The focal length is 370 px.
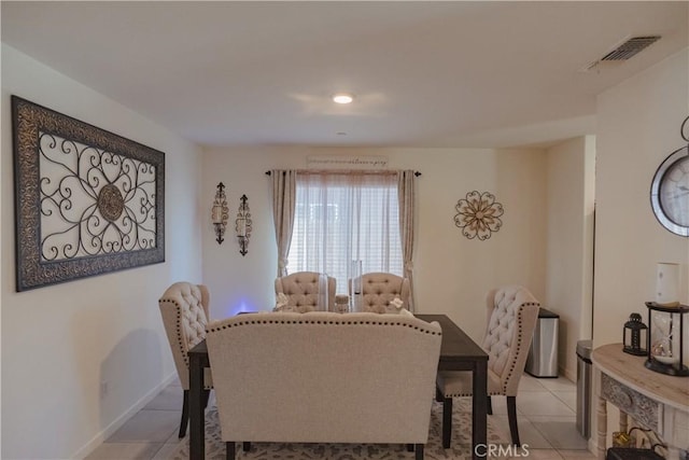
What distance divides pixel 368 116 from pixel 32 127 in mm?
2221

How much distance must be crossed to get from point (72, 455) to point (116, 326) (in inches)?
32.6

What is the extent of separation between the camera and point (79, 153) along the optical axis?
7.72 ft

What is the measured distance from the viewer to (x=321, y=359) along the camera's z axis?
1862 millimetres

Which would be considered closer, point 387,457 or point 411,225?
point 387,457

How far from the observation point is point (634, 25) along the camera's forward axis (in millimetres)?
1676

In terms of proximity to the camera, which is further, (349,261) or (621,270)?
(349,261)

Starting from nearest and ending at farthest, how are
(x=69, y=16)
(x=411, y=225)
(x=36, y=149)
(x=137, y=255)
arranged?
(x=69, y=16), (x=36, y=149), (x=137, y=255), (x=411, y=225)

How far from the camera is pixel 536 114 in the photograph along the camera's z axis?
9.86ft

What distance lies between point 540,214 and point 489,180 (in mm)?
734

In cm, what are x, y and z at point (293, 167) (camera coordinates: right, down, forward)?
(-61, -74, 438)

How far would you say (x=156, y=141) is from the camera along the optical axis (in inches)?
131

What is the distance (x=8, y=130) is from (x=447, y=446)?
3262mm

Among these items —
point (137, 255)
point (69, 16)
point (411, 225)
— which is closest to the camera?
point (69, 16)

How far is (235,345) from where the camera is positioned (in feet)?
6.15

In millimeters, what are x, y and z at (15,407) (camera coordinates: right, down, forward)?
(-1733, 936, 1936)

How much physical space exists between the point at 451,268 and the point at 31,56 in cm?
409

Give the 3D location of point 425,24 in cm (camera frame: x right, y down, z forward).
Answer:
(37, -94, 167)

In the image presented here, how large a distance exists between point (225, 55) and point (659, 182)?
2.46m

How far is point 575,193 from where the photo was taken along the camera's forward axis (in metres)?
3.78

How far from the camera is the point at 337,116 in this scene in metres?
3.08

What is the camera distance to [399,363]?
1.86 m

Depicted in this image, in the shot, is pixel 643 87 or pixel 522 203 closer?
pixel 643 87
